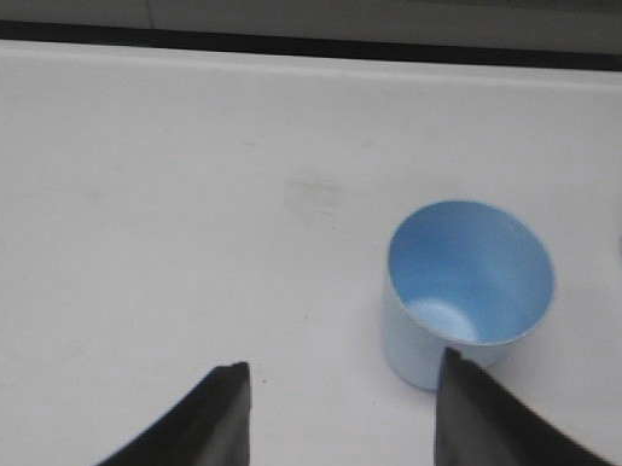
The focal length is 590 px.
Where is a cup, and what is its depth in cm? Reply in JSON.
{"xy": [469, 277], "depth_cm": 32.6}
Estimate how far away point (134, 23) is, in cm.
43.7
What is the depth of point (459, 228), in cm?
30.4
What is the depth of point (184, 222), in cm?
36.0
